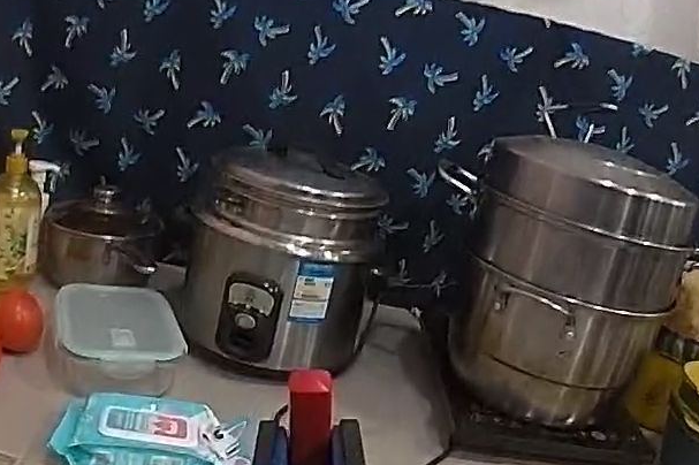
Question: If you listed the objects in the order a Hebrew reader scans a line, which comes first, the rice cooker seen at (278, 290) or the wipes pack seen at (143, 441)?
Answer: The rice cooker

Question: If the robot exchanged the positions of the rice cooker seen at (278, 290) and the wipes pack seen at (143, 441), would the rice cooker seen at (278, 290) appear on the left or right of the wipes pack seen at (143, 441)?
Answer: Left

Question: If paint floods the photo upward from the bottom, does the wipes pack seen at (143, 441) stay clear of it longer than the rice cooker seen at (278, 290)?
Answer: No

